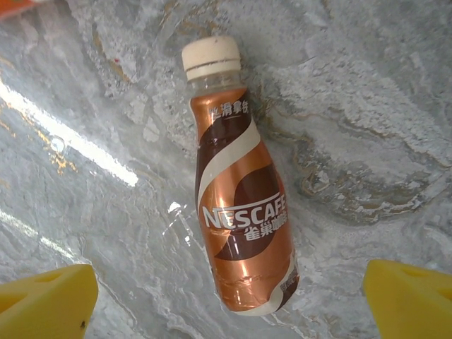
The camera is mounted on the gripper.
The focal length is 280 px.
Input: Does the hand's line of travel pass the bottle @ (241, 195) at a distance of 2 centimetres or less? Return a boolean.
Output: True
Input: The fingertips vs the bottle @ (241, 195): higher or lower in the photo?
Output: Lower
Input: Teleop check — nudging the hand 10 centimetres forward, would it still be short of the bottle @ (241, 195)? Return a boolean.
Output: False
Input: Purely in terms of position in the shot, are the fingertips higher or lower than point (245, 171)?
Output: Lower
